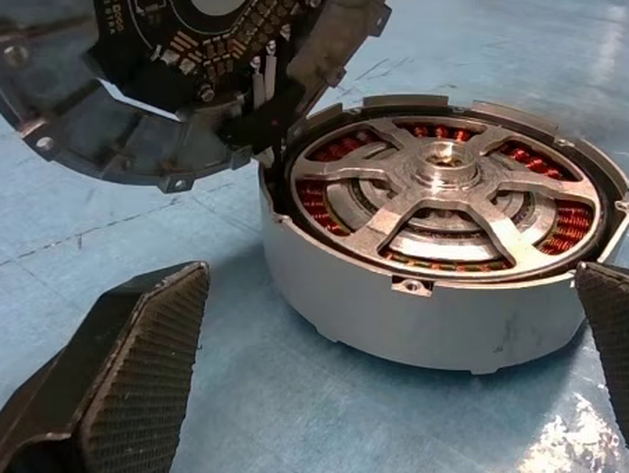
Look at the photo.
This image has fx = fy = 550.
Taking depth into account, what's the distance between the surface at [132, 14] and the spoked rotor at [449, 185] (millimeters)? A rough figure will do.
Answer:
Roughly 80 millimeters.
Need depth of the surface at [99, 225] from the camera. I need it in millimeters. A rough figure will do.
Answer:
Roughly 177 millimeters.
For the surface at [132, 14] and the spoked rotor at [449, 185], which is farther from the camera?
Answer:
The spoked rotor at [449, 185].
